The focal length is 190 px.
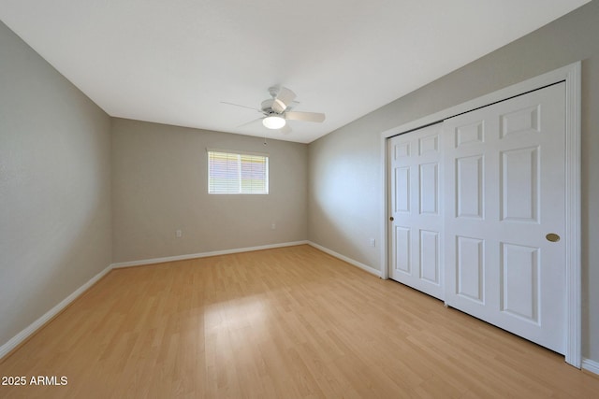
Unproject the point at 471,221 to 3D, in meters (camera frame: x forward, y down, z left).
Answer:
(1.93, 0.22, -1.71)

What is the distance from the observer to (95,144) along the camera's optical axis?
2762 millimetres

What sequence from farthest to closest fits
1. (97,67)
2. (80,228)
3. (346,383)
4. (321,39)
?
(80,228) → (97,67) → (321,39) → (346,383)

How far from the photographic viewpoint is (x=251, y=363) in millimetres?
1401

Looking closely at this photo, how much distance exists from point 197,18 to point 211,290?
2.77 m

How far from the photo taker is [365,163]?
3162mm

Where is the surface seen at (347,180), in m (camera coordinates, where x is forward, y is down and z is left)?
(3.56, -0.34, -0.89)

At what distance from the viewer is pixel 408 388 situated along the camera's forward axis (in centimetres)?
121

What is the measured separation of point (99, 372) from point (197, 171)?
10.0 ft

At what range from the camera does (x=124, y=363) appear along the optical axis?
1390 millimetres

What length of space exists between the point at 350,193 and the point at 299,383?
276 centimetres

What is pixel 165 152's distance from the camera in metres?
3.52

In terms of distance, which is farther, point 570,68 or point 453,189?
point 453,189

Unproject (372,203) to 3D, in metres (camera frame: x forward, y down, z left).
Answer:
(3.05, 0.06, -1.14)

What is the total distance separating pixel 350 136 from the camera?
3467 mm

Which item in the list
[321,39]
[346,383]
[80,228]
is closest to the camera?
[346,383]

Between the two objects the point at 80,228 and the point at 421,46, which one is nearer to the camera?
the point at 421,46

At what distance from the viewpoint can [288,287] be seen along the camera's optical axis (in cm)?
259

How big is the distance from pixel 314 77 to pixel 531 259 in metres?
2.57

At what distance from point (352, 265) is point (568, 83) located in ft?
9.81

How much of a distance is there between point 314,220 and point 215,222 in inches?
85.4

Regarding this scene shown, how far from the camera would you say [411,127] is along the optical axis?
7.97 ft
